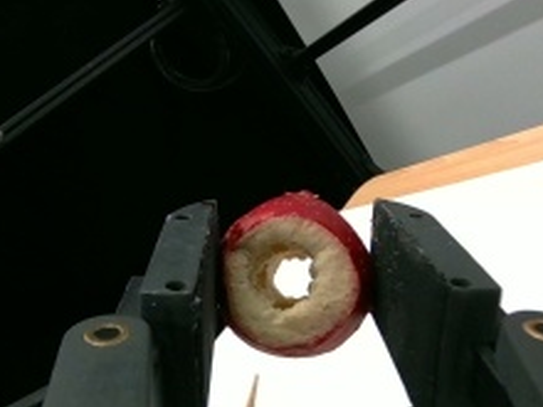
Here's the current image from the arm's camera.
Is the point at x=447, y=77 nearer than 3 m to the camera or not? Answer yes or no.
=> Yes
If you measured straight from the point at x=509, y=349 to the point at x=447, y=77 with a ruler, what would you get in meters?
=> Approx. 1.63 m
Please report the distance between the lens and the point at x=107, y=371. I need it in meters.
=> Approx. 0.06 m
